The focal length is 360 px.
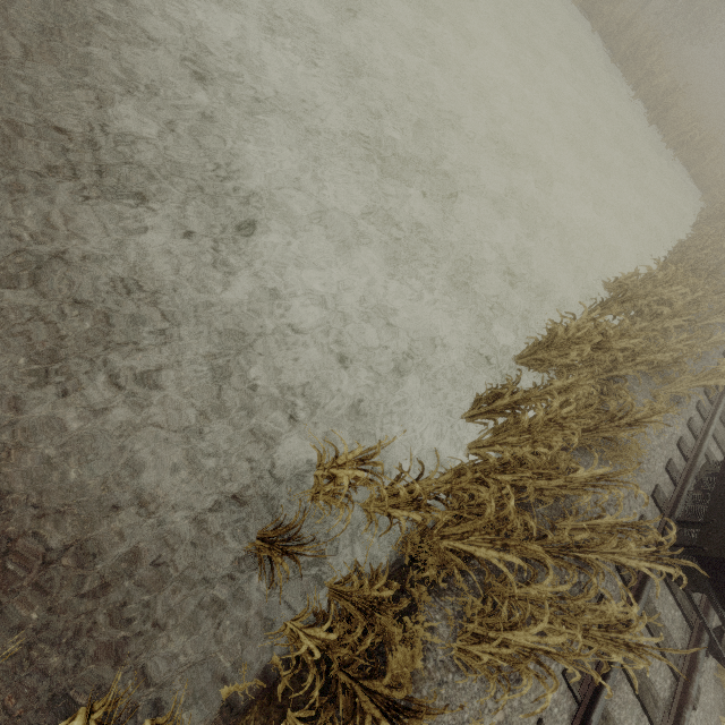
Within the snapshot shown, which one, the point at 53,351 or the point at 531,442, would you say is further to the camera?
the point at 531,442

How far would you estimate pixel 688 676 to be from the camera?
19.0 ft

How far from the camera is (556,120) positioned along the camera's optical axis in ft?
46.7

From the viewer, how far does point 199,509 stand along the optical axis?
13.1 ft

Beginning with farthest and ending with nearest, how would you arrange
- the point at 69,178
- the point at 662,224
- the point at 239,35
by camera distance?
the point at 662,224, the point at 239,35, the point at 69,178

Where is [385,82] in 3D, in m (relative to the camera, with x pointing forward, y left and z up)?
(8.66, -0.56, 6.70)

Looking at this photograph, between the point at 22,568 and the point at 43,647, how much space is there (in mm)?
686

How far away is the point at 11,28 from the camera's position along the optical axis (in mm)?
4547

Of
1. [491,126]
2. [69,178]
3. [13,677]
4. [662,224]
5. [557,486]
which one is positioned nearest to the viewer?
[13,677]

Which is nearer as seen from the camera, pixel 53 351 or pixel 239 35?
pixel 53 351

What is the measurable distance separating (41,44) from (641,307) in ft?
42.8

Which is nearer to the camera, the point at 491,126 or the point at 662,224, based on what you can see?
the point at 491,126

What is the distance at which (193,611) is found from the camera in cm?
368

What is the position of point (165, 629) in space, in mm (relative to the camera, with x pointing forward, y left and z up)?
(3531, 1915, -2599)

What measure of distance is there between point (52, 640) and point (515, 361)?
25.4 feet

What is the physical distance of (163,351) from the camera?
4320 mm

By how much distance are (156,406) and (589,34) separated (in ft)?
93.7

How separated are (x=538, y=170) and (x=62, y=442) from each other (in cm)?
1387

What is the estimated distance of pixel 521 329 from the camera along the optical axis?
8.34 m

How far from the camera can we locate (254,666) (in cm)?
379

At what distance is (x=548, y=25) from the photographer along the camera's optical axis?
17688 mm

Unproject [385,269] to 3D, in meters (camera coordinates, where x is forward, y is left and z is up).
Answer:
(6.70, -0.43, 1.73)

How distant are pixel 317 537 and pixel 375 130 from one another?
7.99m
